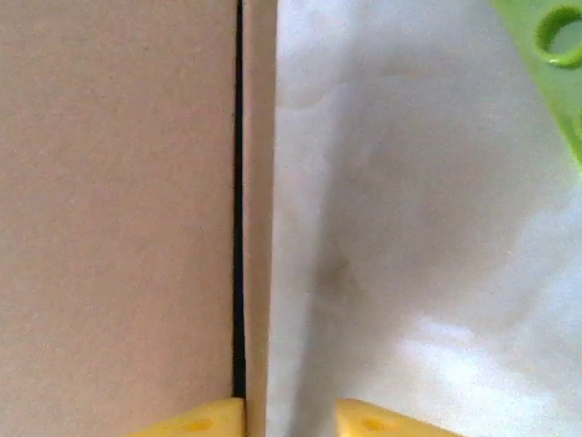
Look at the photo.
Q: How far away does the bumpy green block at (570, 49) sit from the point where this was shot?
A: Roughly 8.2 centimeters.
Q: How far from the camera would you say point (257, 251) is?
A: Roughly 8.7 centimeters.
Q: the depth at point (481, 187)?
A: Roughly 10.4 centimeters.
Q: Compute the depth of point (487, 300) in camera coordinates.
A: Roughly 10.4 centimeters.
